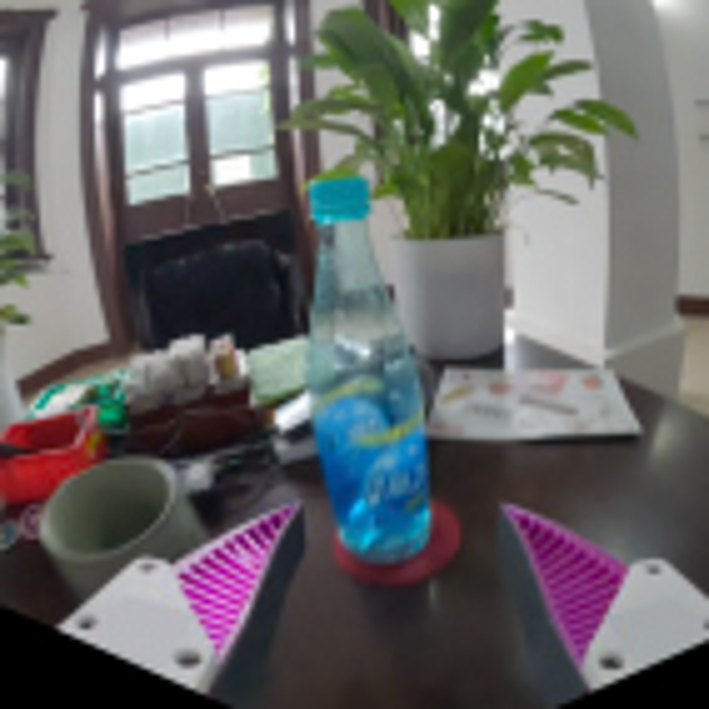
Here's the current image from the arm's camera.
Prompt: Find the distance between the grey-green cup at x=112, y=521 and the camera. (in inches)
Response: The depth is 10 inches.

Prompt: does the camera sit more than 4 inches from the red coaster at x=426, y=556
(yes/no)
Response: Yes.

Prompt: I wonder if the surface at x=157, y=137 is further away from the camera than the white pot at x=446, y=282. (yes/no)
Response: Yes.

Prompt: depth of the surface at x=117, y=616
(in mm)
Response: It's 70 millimetres away.

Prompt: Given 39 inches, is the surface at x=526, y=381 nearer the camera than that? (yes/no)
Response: Yes.

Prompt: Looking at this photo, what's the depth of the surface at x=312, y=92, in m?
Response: About 3.00 metres.

